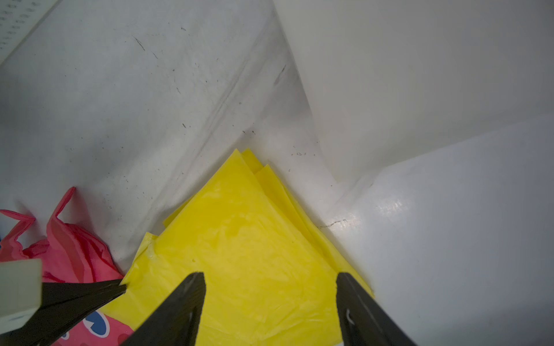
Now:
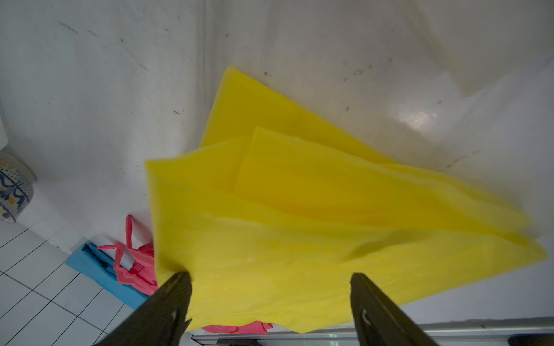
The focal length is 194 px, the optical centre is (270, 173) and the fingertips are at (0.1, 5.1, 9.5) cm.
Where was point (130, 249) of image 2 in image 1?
[56, 220]
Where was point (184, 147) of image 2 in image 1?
[175, 149]
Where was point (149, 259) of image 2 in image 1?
[69, 242]
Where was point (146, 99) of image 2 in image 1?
[166, 107]
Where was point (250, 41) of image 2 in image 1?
[251, 112]
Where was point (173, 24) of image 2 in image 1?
[212, 81]
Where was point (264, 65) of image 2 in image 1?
[254, 127]
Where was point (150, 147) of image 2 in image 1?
[145, 137]
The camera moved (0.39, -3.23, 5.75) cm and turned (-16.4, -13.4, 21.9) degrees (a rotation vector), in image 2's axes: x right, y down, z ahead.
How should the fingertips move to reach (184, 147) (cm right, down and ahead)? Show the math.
Same point in image 1: (175, 149)
Lens distortion: small, but non-square pixels can throw off triangulation
Depth by eye ≈ 15.7 cm
Right of the camera = (x − centre x) × depth / focal length = (184 − 270) × 15.7 / 194 = -7.0 cm
Down from the camera = (y − centre y) × depth / focal length = (147 − 173) × 15.7 / 194 = -2.1 cm
Offset = (right, down, depth) − fingertips = (-7.0, -2.1, 15.7) − (0.1, 5.1, 9.5) = (-7.1, -7.2, 6.2) cm
Between the fingers? no
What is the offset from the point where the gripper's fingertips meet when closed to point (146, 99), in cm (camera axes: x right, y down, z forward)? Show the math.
Same point in image 1: (166, 107)
Lens distortion: small, but non-square pixels can throw off triangulation
Depth by eye ≈ 14.3 cm
Right of the camera ≈ -9.2 cm
Down from the camera ≈ -5.1 cm
Offset = (right, down, depth) − fingertips = (-9.2, -5.1, 14.3) − (0.1, 5.1, 9.5) = (-9.3, -10.2, 4.8) cm
Between the fingers? no
